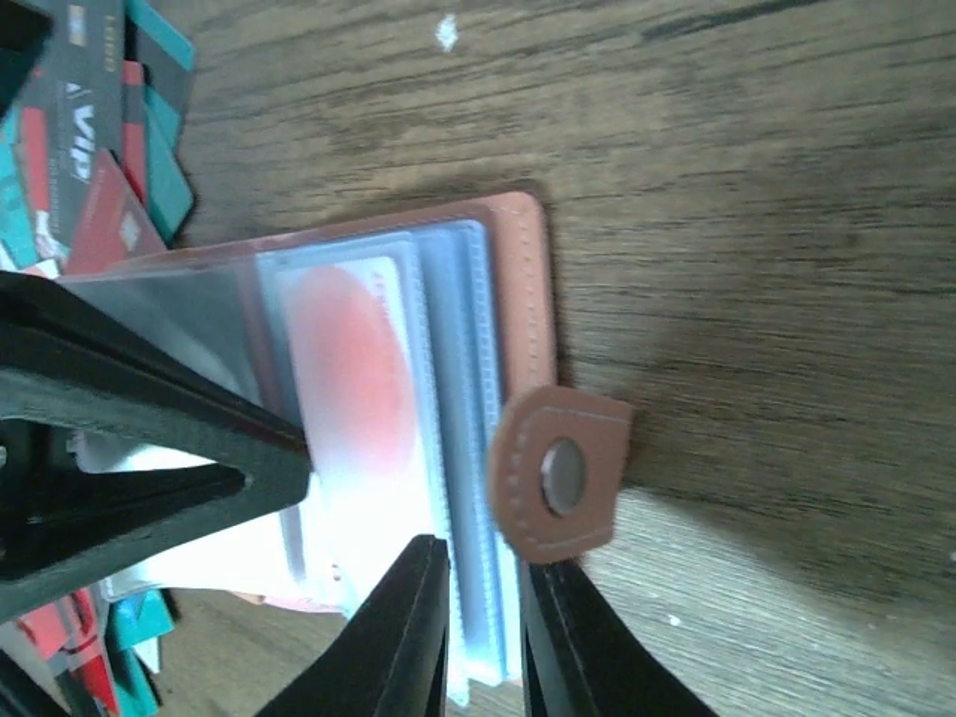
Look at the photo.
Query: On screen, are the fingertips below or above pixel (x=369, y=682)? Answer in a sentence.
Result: In the frame, the fingertips are above pixel (x=369, y=682).
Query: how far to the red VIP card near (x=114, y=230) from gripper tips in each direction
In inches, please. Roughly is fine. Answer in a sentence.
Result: My fingers reach the red VIP card near (x=114, y=230) once I move 5 inches left, 1 inch up and 5 inches forward.
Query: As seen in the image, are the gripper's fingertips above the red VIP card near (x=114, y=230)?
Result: No.
